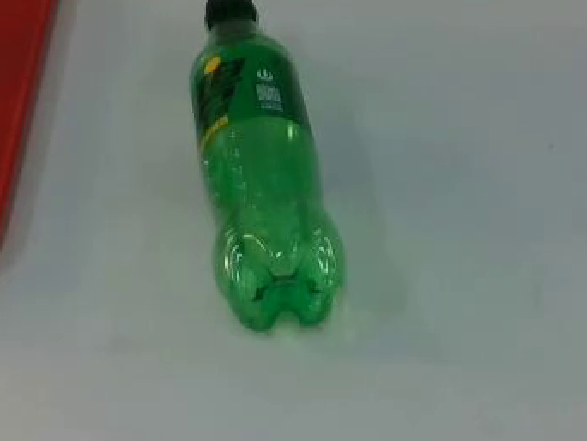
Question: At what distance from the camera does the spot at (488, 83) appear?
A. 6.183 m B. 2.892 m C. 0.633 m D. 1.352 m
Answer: C. 0.633 m

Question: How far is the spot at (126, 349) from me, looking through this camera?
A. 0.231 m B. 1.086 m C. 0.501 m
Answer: C. 0.501 m

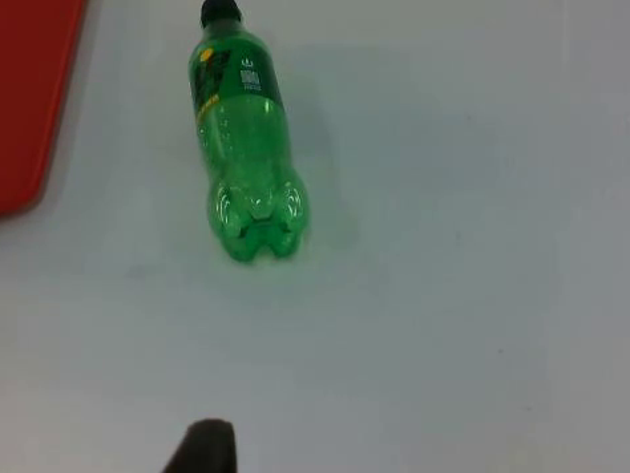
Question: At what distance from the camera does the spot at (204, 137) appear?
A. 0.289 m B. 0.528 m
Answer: B. 0.528 m

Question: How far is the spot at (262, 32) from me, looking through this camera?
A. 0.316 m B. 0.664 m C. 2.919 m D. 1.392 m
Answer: B. 0.664 m

